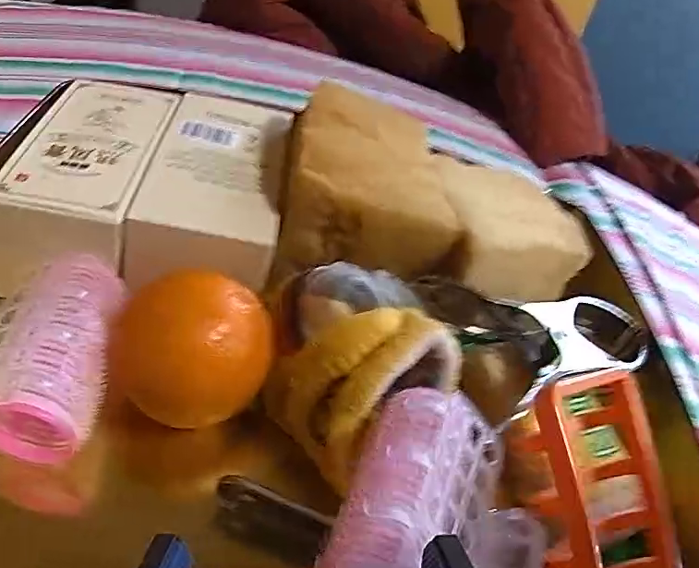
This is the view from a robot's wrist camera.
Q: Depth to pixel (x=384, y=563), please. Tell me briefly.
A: I'd estimate 11.1 cm.
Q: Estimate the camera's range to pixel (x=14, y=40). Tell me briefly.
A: Somewhere near 35.0 cm.
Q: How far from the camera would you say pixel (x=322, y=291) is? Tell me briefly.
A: Its depth is about 16.9 cm.
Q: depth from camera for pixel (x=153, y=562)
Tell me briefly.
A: I'd estimate 9.2 cm.
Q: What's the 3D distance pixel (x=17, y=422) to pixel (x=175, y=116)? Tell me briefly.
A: About 13.7 cm, straight-line.
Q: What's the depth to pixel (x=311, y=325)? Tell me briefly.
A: Depth: 16.5 cm.
